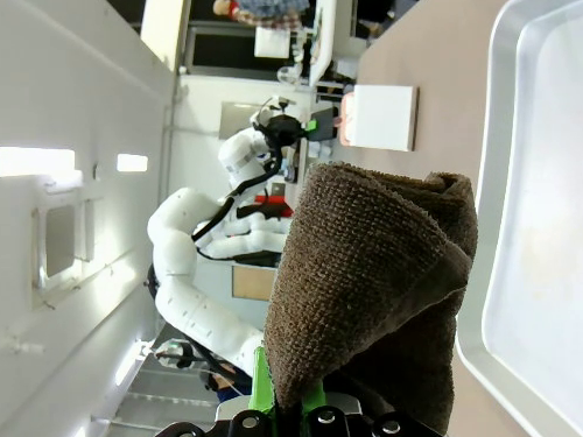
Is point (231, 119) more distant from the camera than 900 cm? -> no
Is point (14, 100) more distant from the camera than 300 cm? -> no
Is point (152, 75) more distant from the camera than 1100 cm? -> no
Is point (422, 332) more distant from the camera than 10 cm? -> yes
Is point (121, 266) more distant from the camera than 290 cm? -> yes
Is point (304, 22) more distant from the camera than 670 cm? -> no
